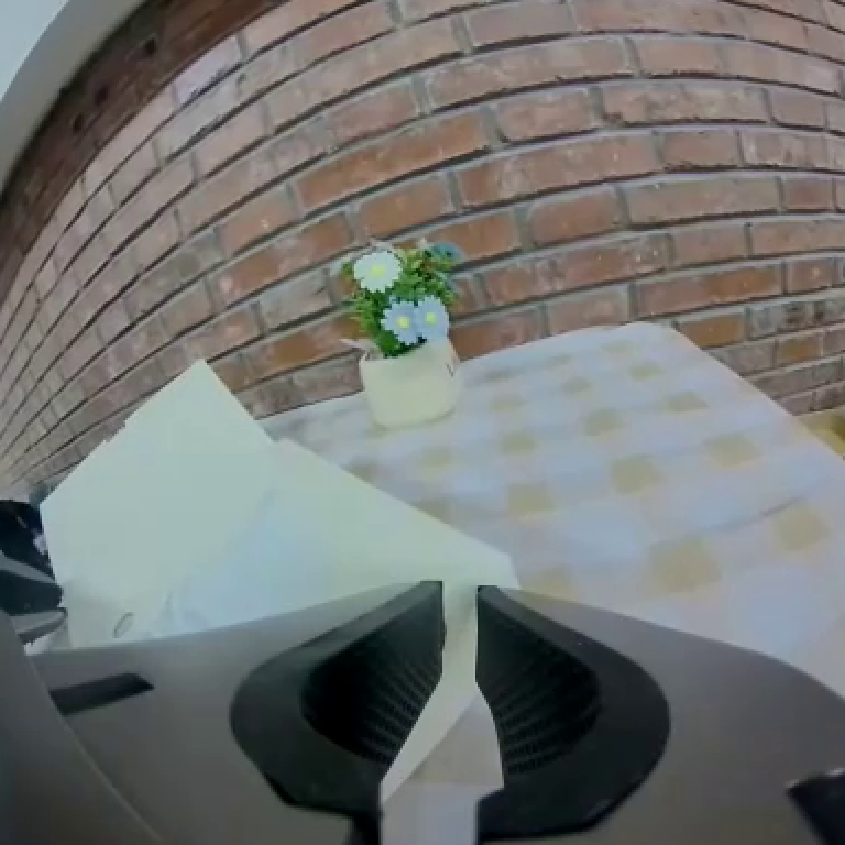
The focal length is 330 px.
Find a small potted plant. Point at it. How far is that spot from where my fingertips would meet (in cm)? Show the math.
Where the fingertips would meet: pixel (449, 577), depth ≈ 10.7 cm
Small potted plant: pixel (401, 298), depth ≈ 28.3 cm
Ahead = object depth - fingertip depth = 28.3 - 10.7 = 17.6 cm
Right of the fingertips ≈ -5.3 cm
Down from the fingertips ≈ -16.2 cm
Total distance = √(ahead² + right² + down²) = √(17.6² + (-5.3)² + (-16.2)²) = 24.5 cm
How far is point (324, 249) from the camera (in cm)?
36.8
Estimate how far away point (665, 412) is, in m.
0.249
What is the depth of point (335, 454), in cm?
35.0
